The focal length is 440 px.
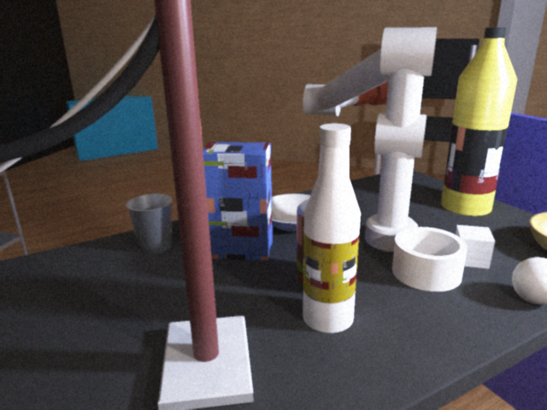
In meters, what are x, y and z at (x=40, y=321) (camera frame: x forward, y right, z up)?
(0.534, -0.281, -0.141)

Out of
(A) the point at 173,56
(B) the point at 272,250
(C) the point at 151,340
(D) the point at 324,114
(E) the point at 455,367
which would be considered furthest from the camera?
(D) the point at 324,114

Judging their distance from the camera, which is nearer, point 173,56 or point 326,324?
point 173,56

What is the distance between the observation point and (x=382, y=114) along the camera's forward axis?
2.083ft

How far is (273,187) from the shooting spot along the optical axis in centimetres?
271.9

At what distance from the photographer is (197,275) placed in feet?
1.33

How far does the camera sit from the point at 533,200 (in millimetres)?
1011

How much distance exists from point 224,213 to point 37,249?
173.6 cm

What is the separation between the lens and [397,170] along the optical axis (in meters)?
0.64

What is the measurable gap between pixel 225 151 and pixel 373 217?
264mm

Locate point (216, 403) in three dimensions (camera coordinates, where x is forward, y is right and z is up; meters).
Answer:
(0.410, -0.053, -0.184)

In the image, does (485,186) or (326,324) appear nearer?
(326,324)

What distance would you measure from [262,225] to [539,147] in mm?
707

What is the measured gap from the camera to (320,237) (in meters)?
0.46

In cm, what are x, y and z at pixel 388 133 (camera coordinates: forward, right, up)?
(61.5, 15.9, 9.9)

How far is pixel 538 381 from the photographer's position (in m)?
1.10

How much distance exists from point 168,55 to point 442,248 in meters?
0.47

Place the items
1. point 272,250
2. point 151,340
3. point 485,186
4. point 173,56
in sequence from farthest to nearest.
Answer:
point 485,186, point 272,250, point 151,340, point 173,56

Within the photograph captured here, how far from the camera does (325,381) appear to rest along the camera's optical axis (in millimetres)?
440

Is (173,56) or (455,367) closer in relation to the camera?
(173,56)

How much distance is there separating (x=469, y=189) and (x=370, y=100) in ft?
0.88

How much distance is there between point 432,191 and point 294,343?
1.772 feet

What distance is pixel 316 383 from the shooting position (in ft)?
1.44
